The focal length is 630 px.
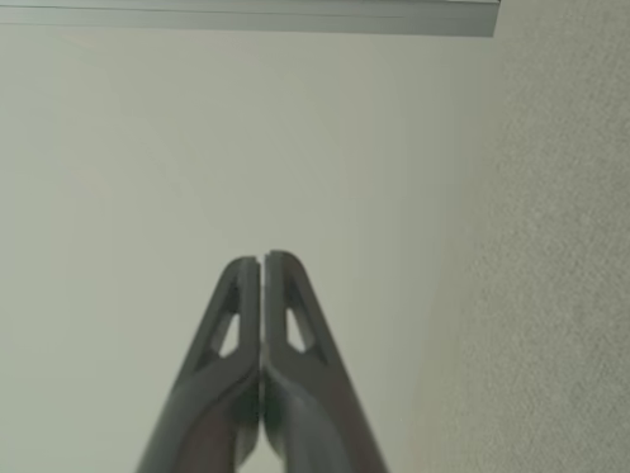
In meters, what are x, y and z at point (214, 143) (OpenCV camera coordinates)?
(-0.123, -0.111, 0.744)

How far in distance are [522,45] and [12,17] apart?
1.805 ft

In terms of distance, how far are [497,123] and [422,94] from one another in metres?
0.364

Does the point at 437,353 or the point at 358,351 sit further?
the point at 358,351

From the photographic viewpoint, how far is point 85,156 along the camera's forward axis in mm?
739

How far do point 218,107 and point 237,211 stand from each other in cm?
13.9

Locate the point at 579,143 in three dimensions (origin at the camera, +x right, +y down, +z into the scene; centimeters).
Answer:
(11.1, -3.9, 27.5)

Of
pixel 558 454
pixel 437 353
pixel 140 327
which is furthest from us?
pixel 140 327

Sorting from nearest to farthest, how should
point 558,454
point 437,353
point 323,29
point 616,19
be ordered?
point 616,19 → point 558,454 → point 437,353 → point 323,29

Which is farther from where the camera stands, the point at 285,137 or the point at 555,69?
the point at 285,137

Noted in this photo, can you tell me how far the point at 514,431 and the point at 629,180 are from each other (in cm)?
15.3

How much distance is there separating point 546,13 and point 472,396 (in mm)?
224

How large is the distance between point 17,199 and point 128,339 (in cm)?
25.2

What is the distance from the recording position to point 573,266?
0.278m

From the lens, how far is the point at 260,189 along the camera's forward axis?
778 millimetres

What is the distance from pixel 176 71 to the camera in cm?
69.6

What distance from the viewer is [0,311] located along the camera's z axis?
0.836m

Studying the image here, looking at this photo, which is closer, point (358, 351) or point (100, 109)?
point (100, 109)

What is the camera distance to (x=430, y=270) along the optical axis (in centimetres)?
85.5

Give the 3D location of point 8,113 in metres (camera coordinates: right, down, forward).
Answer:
(-0.362, -0.144, 0.702)

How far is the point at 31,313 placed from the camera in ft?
2.766

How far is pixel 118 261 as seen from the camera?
815 millimetres

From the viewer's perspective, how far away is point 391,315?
2.930 feet
